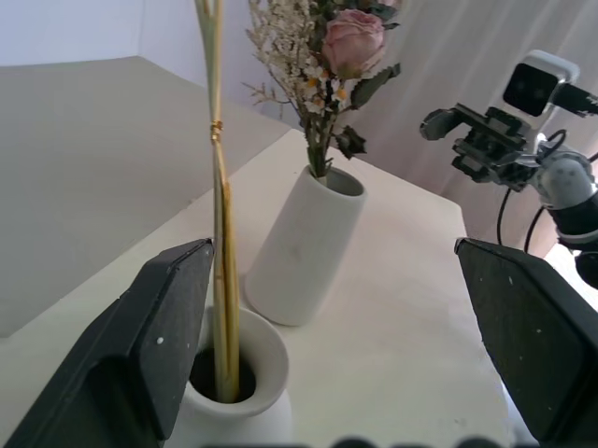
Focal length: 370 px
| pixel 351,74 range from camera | 227 millimetres |
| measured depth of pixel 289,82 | 248 millimetres |
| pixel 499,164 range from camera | 345 millimetres |
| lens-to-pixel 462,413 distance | 323 millimetres |
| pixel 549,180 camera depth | 387 millimetres |
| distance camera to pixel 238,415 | 129 millimetres |
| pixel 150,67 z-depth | 797 millimetres |
